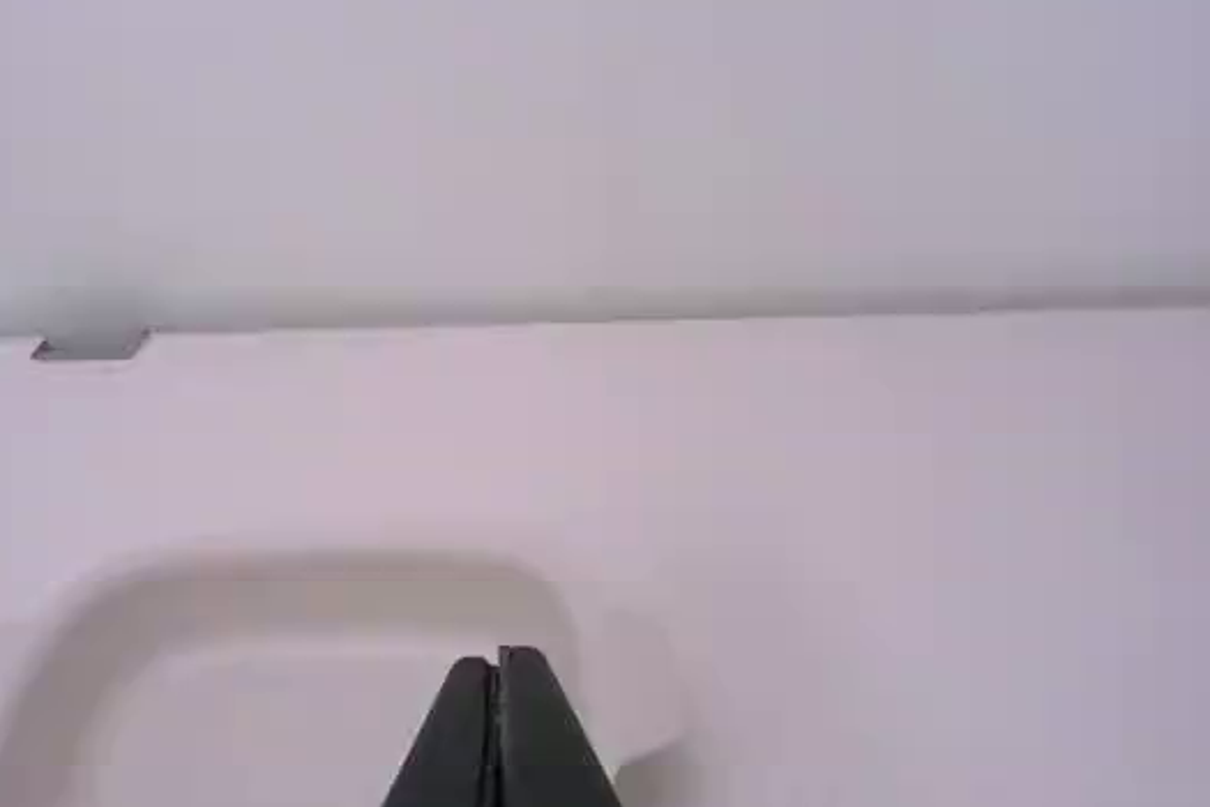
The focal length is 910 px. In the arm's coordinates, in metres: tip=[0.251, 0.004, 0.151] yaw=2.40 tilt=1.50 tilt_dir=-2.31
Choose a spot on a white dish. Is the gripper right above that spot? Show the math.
White dish: pixel (192, 741)
Spot straight below the gripper: below the picture
Error right in the picture ≈ -0.109 m
Error up in the picture ≈ 0.141 m
Picture right, in the arm's axes = (cos(yaw), sin(yaw)) = (cos(2.40), sin(2.40)) = (-0.737, 0.675)
Picture up, in the arm's axes = (-sin(yaw), cos(yaw)) = (-0.675, -0.737)
Move = error right × picture right + error up × picture up = -0.109 × (-0.737, 0.675) + 0.141 × (-0.675, -0.737) = (-0.015, -0.177) m
Goal = tip + move = (0.251, 0.004) + (-0.015, -0.177) = (0.236, -0.173) m
Length of the move = √((-0.015)² + (-0.177)²) = 0.178 m
Lined up (within 0.02 m)? 0.178 ≥ 0.02, so no
